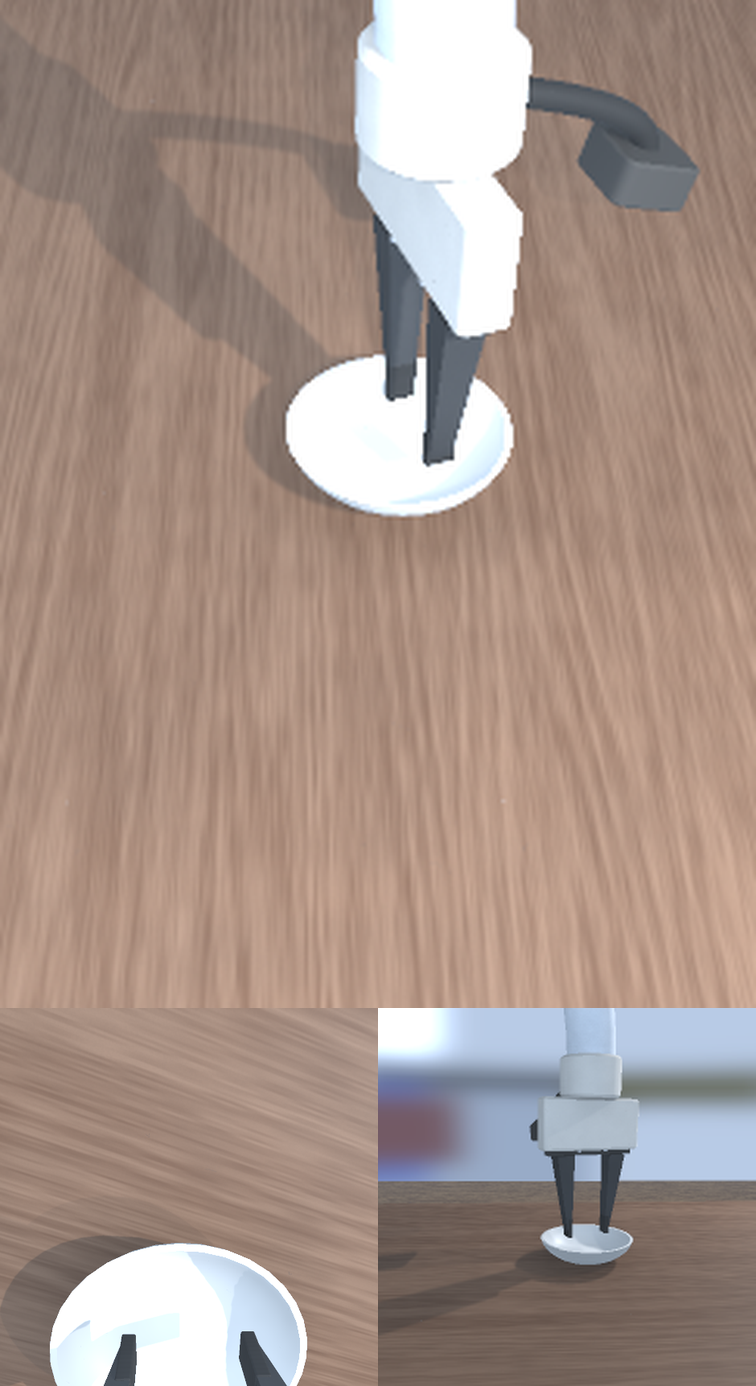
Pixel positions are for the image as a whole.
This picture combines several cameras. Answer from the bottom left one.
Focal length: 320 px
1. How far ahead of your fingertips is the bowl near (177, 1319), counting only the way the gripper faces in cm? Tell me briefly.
Close to 2cm.
